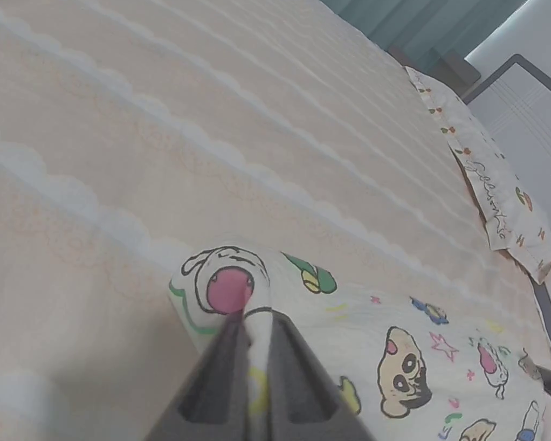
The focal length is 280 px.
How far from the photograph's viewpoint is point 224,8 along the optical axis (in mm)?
294

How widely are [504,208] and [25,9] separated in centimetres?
76.0

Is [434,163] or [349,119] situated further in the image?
[434,163]

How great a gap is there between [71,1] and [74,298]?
0.228 m

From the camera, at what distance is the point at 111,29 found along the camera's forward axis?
0.161 meters

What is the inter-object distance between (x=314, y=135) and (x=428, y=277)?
179 mm

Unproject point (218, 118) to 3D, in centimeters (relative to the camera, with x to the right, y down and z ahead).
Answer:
(-4.0, -7.2, 18.6)

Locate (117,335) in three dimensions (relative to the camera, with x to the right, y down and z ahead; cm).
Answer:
(-5.8, 4.5, 9.4)

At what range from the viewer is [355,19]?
1.147 meters

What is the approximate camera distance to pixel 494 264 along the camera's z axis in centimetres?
42.6

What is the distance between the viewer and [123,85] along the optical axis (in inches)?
5.75

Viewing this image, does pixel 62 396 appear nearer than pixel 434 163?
Yes

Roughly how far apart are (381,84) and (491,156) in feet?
1.093

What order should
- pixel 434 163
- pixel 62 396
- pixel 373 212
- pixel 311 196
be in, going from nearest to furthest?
1. pixel 62 396
2. pixel 311 196
3. pixel 373 212
4. pixel 434 163

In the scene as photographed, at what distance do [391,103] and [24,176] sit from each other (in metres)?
0.602

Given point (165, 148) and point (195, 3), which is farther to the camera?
point (195, 3)

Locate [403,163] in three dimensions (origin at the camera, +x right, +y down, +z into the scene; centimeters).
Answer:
(18.2, -7.6, 37.3)

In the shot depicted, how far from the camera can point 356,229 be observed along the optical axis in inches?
8.71

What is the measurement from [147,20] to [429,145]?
561 mm

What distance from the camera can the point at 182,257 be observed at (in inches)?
4.92

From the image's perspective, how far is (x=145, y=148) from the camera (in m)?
0.139

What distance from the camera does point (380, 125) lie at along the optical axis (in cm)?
40.1

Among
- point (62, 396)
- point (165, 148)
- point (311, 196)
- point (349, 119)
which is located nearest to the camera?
point (62, 396)
